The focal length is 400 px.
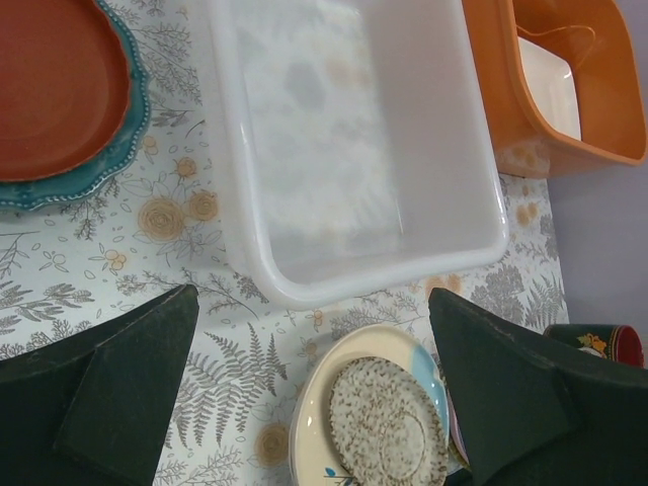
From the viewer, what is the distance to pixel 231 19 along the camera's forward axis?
0.276 m

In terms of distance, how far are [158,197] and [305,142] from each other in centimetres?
17.6

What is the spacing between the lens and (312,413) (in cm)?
34.7

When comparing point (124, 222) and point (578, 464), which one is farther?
point (124, 222)

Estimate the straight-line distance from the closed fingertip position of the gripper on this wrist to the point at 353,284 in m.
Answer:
0.156

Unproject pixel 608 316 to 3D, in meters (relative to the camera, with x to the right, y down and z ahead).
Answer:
(0.542, 0.129, 0.728)

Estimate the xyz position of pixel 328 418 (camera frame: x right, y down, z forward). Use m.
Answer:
(0.011, 0.155, 0.358)

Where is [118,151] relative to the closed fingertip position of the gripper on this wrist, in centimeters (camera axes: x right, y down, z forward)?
(-15.4, -9.3, 16.1)

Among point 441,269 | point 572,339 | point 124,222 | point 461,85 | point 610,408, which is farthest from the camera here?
point 572,339

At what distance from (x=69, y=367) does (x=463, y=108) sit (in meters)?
0.459

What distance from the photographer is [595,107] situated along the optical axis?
0.676m

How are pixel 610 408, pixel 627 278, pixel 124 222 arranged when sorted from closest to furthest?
pixel 610 408, pixel 124 222, pixel 627 278

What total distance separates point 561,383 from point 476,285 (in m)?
0.563

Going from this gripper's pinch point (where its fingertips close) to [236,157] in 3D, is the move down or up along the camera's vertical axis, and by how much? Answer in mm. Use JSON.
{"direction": "up", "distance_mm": 77}

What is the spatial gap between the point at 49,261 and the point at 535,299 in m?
0.705

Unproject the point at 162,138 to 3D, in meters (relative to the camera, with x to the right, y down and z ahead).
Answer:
(-0.141, -0.099, 0.362)

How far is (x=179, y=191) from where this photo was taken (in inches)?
14.33

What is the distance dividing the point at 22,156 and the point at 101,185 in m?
0.053

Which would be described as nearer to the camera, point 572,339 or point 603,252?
point 572,339

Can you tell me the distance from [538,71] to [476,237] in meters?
0.372

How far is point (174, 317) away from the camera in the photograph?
0.127 meters

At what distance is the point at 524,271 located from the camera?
67.8 cm

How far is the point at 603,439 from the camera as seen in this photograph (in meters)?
0.060

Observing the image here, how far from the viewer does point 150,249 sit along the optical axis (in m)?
0.343

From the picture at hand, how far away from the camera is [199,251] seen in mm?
367

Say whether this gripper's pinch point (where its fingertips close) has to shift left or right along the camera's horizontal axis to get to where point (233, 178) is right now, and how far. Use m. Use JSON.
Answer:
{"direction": "left", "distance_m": 0.054}

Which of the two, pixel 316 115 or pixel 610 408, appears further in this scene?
pixel 316 115
